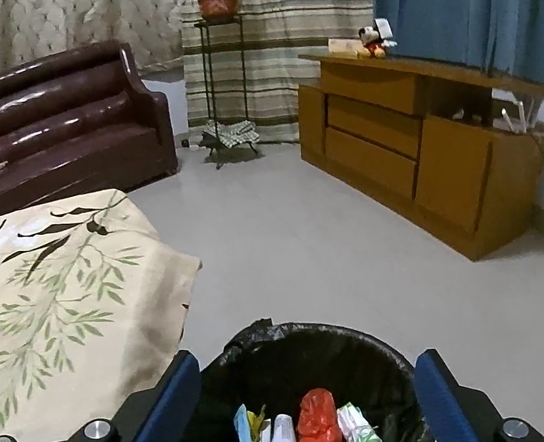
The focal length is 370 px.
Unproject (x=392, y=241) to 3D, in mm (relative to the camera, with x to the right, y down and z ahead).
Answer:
(480, 75, 1409)

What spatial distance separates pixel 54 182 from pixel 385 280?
1.72 meters

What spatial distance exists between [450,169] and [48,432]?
53.48 inches

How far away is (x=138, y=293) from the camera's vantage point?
0.30 m

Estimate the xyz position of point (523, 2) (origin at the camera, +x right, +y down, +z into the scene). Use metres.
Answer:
(1.013, -0.980, 1.068)

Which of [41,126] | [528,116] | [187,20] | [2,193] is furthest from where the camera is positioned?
[187,20]

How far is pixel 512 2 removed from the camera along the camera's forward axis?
1.14 metres

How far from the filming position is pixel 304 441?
31.9 cm

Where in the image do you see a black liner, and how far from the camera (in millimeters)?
(391, 373), 327 millimeters

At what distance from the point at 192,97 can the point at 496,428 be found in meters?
2.77

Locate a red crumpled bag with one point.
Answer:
(318, 429)

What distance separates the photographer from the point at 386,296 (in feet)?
3.70

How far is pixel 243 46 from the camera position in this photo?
2.19 m

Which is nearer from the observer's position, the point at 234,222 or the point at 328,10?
the point at 234,222

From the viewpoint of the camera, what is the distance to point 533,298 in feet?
3.35

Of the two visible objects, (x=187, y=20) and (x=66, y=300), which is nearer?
(x=66, y=300)

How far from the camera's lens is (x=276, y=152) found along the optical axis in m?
2.49

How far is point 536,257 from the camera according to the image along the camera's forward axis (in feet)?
4.00

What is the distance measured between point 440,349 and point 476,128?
740 mm
